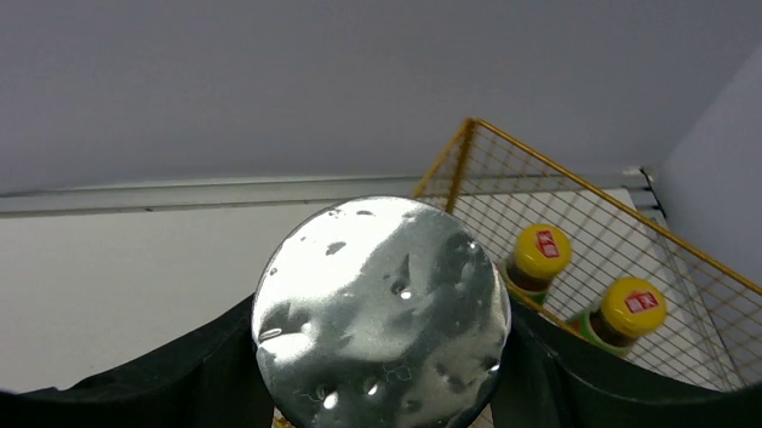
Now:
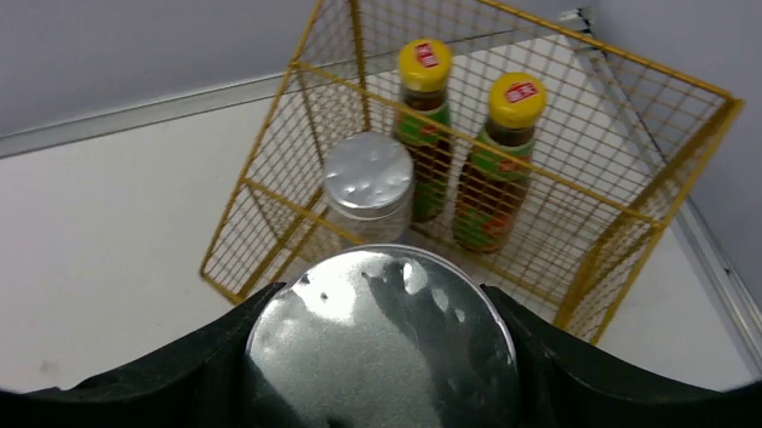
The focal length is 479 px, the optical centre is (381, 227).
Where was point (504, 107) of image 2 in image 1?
[619, 310]
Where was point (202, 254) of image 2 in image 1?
hidden
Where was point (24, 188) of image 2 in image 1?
[77, 249]
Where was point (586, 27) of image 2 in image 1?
[648, 184]
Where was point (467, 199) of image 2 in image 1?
hidden
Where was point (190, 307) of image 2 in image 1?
hidden
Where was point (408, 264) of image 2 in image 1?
moved
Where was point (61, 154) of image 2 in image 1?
[120, 220]
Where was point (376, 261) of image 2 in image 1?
moved
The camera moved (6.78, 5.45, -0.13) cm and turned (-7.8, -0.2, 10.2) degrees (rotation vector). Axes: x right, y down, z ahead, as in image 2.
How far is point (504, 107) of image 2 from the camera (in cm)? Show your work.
Match in image 1: (619, 310)
Lens distortion: small
With the camera's turn undone = (619, 310) rotated by (7.8, 0.2, -10.2) degrees = (624, 201)
Disparity in x = 624 - 504 = 120 px
Pixels from centre = 624 - 381 = 243 px
Depth = (focal length · move right - pixels from centre · move ahead) / disparity = (479 · 6.78 - 243 · (-0.13)) / 120 = (3247.62 - (-31.59)) / 120 = 3279.21 / 120 = 27.3 cm
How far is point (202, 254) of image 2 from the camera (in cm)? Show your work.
Match in image 1: hidden, so can't triangulate
Depth ≈ 48.1 cm
